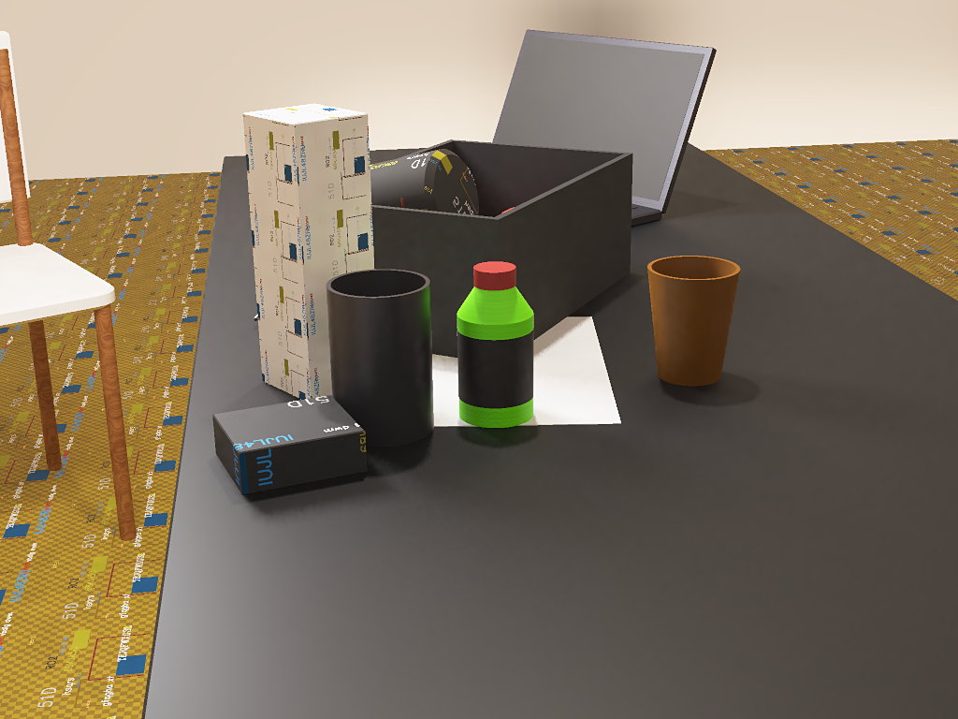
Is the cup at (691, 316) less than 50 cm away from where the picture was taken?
No.
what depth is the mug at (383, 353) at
Its depth is about 90.4 cm.
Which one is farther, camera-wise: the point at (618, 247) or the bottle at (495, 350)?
It's the point at (618, 247).
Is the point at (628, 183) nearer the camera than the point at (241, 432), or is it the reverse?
The point at (241, 432) is closer.
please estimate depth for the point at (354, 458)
That's 88.0 cm.
